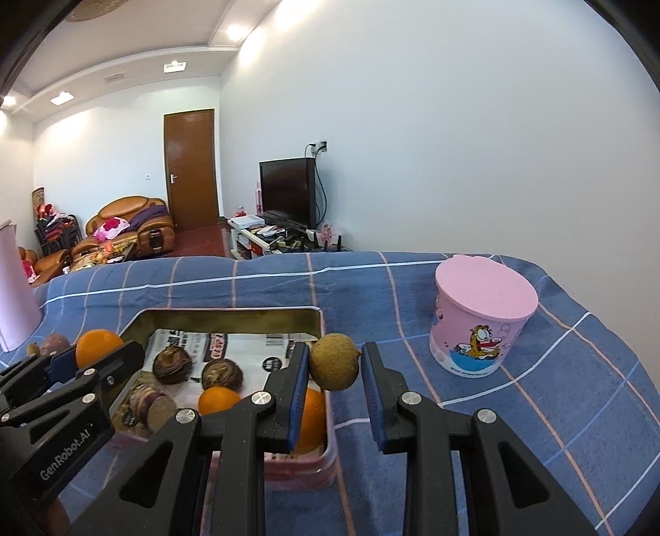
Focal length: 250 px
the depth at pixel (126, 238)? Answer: Approximately 218.4 centimetres.
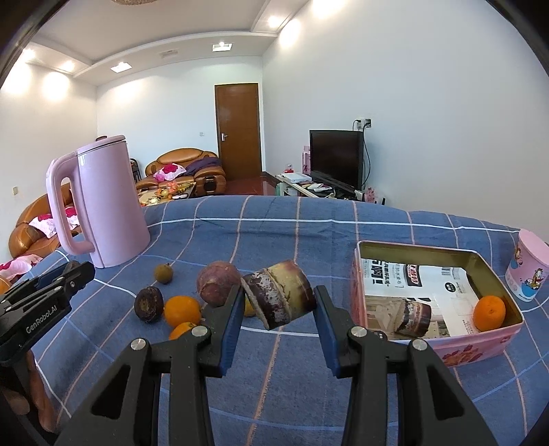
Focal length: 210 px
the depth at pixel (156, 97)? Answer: Approximately 297.1 centimetres.
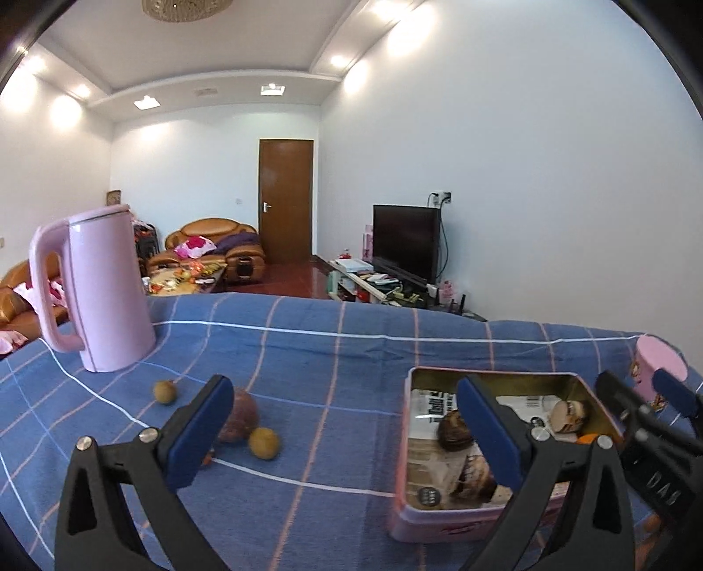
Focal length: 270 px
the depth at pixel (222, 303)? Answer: Approximately 35.6 centimetres.
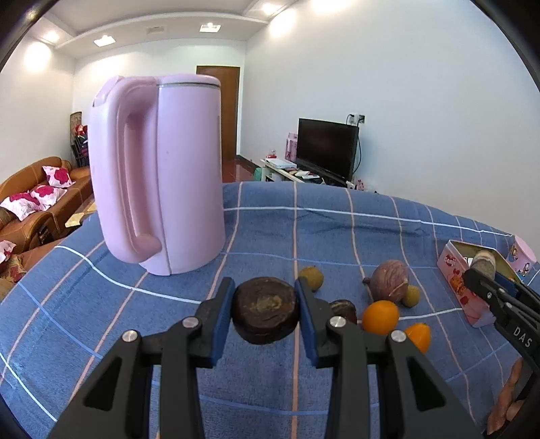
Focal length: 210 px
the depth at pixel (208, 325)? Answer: Approximately 7.5 centimetres.
